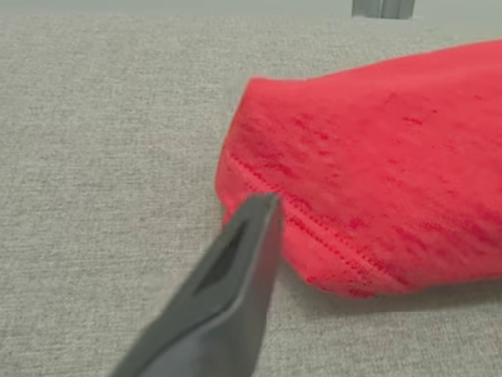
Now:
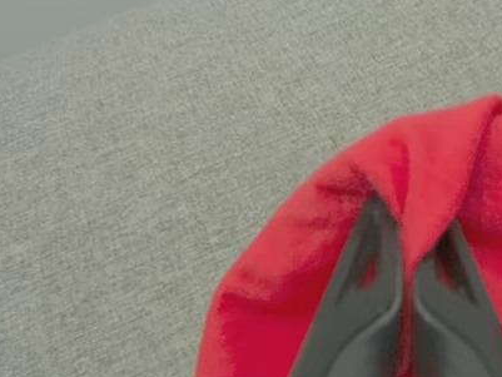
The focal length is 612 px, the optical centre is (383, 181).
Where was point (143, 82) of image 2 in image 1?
[304, 41]
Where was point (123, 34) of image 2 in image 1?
[293, 18]
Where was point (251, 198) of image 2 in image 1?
hidden
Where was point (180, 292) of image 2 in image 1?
hidden
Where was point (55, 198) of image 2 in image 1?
[238, 72]
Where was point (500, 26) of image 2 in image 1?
out of view
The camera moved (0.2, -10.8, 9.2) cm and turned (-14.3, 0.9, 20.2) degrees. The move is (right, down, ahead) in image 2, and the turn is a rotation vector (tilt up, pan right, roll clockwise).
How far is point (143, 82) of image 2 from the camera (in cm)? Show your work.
In image 1: (304, 41)
Lens distortion: small
Without the rotation = (304, 41) rotated by (14.3, -0.9, -20.2) degrees = (211, -88)
Shift in y = -88 - 82 = -170 px
Pixels from centre = -88 - 181 = -269 px
Depth = (focal length * move down - pixels from centre * move ahead) / shift = (612 * (-10.8) - (-269) * 9.2) / (-170) = (-6609.6 - (-2474.8)) / (-170) = -4134.8 / (-170) = 24.3 cm
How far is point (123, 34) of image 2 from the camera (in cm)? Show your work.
In image 1: (293, 18)
Lens distortion: small
Without the rotation = (293, 18) rotated by (14.3, -0.9, -20.2) degrees = (190, -109)
Shift in y = -109 - 34 = -143 px
Pixels from centre = -109 - 181 = -290 px
Depth = (focal length * move down - pixels from centre * move ahead) / shift = (612 * (-10.8) - (-290) * 9.2) / (-143) = (-6609.6 - (-2668)) / (-143) = -3941.6 / (-143) = 27.6 cm
